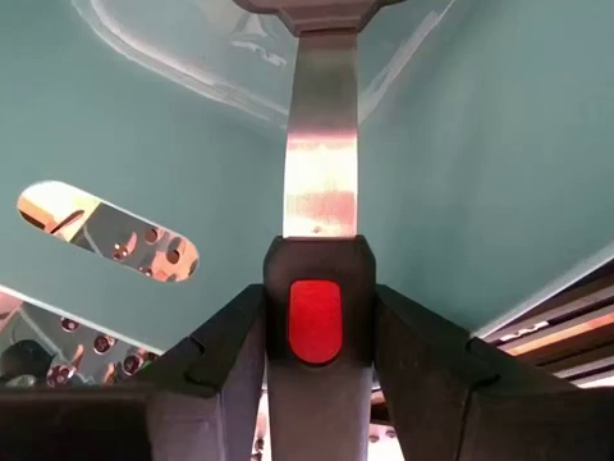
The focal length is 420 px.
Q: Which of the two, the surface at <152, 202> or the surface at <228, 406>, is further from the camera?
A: Out of the surface at <152, 202> and the surface at <228, 406>, the one further from the camera is the surface at <152, 202>.
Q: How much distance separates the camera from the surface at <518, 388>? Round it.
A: The depth at the surface at <518, 388> is 6 centimeters.
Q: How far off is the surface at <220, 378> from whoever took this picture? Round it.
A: From the viewpoint of this photo, the surface at <220, 378> is 6 centimeters away.
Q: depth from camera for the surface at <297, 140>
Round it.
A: From where the picture was taken, the surface at <297, 140> is about 10 centimeters away.
